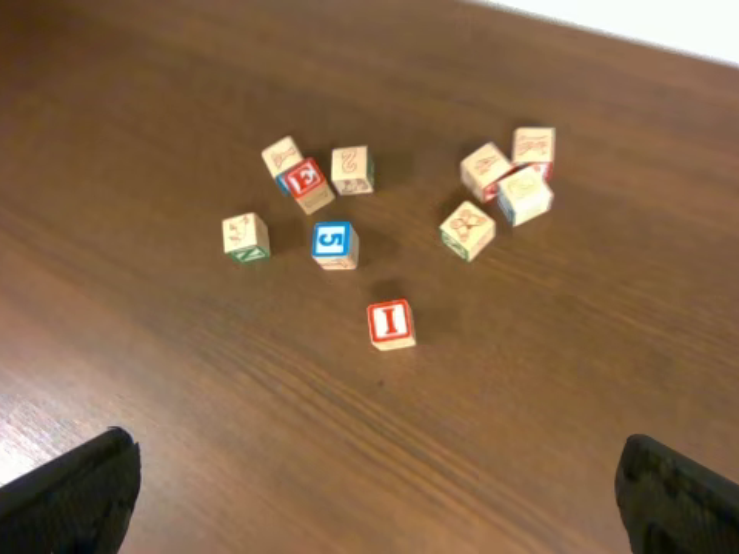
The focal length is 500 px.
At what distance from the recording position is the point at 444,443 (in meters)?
0.363

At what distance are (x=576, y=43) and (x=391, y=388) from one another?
34.7cm

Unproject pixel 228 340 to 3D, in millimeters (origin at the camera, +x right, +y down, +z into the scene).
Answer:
(-120, 54, 427)

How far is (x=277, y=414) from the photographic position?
1.304ft

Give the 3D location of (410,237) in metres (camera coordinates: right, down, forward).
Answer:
(0.034, -0.033, 0.420)

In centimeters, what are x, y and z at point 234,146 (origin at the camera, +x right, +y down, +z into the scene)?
(-13.2, -12.8, 49.1)

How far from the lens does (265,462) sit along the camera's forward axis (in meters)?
0.388

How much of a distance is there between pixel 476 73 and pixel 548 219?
0.160m

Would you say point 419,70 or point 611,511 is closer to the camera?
point 611,511

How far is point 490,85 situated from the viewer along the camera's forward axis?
45.0 centimetres

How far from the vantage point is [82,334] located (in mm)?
461

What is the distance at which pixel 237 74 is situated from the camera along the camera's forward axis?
521 millimetres

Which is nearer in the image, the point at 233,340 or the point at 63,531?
the point at 63,531

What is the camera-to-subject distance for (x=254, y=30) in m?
0.536

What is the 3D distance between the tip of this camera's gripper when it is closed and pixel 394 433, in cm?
29.1

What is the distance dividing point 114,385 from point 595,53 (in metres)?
0.515

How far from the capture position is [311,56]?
50.7 cm

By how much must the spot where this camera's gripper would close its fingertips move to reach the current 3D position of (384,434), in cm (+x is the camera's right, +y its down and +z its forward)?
(1.0, 8.4, 28.0)

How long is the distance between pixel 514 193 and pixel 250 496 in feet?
1.009

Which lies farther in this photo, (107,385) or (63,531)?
(107,385)

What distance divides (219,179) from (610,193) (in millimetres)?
349

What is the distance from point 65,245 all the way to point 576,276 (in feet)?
1.567

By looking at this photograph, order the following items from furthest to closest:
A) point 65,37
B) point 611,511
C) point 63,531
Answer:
1. point 65,37
2. point 611,511
3. point 63,531

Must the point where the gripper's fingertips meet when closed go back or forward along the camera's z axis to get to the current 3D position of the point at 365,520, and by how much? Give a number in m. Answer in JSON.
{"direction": "forward", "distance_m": 0.264}

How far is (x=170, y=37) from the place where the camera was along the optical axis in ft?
1.841

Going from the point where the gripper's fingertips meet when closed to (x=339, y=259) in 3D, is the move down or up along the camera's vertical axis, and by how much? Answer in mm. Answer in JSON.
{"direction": "up", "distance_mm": 49}

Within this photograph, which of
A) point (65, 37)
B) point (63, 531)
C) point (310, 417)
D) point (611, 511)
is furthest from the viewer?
point (65, 37)
